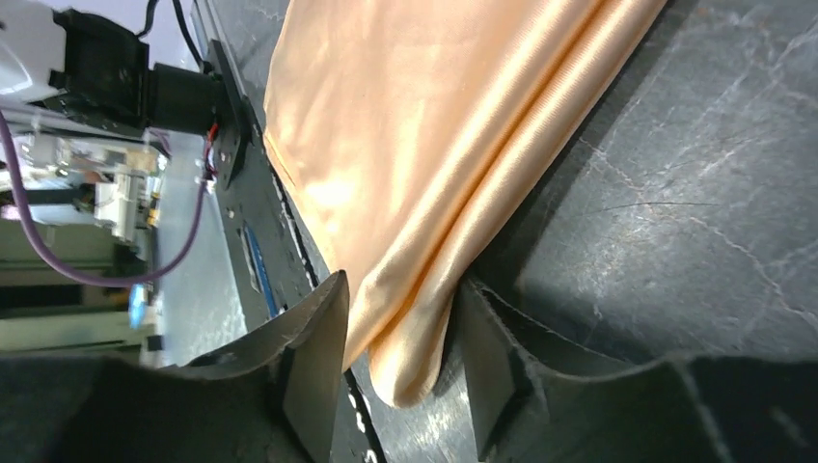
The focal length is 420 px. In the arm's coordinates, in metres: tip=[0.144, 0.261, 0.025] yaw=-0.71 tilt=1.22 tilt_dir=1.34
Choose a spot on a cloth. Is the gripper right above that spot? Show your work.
Cloth: pixel (433, 95)
Going straight down, the gripper lands at: (402, 279)
Gap right in the image ≈ -0.005 m, after correcting for the viewing angle (in raw pixels, the point is right of the landing spot)
Gap up in the image ≈ 0.075 m
Image right, in the arm's axes = (cos(yaw), sin(yaw)) = (cos(-0.71), sin(-0.71)) = (0.758, -0.652)
Image up, in the arm's axes = (-sin(yaw), cos(yaw)) = (0.652, 0.758)
Move = gap right * image right + gap up * image up = -0.005 * (0.758, -0.652) + 0.075 * (0.652, 0.758) = (0.045, 0.060) m
Target = tip + move = (0.144, 0.261) + (0.045, 0.060) = (0.189, 0.321) m
Length of the move = sqrt(0.045^2 + 0.060^2) = 0.075 m
Lined up (within 0.02 m)? 0.075 >= 0.02, so no
